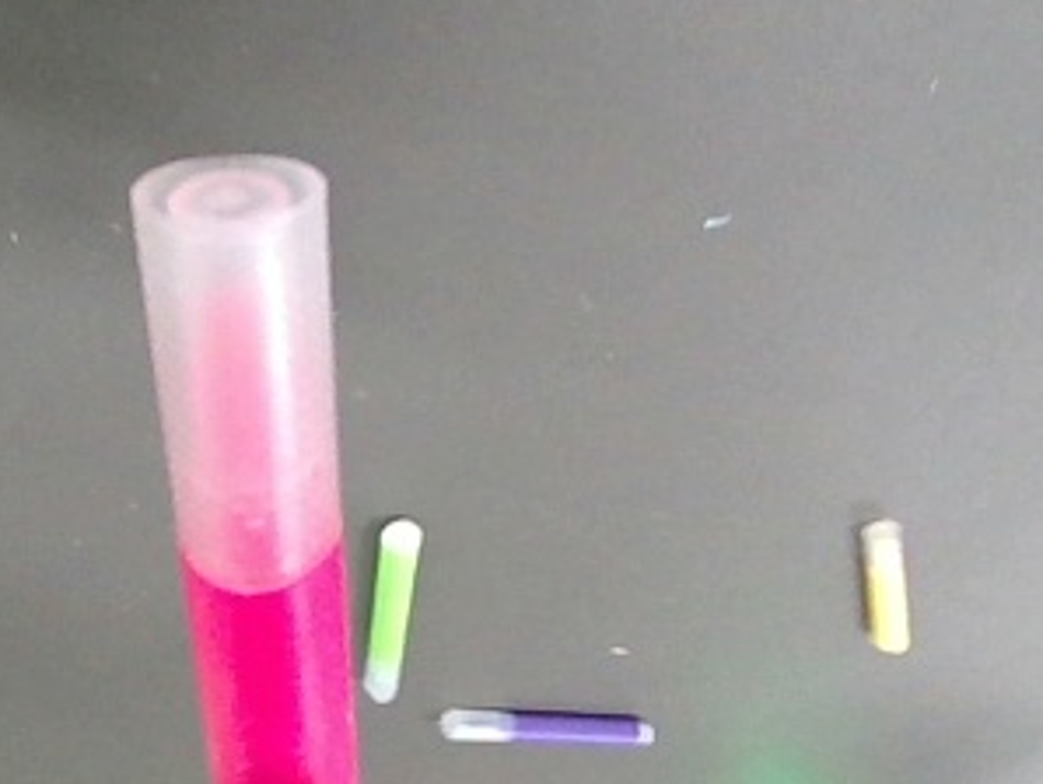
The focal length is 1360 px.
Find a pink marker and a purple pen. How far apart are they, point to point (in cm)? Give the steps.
Pink marker: pixel (236, 271), depth ≈ 10.6 cm
Purple pen: pixel (467, 726), depth ≈ 68.5 cm
Gap in the image plane ≈ 16.9 cm
Depth gap = 68.5 - 10.6 = 57.9 cm
Distance = √(gap in the image plane² + depth gap²) = √(16.9² + 57.9²) = 60.3 cm
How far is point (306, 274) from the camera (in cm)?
11.0
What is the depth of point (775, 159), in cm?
42.3
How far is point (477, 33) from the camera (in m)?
0.360
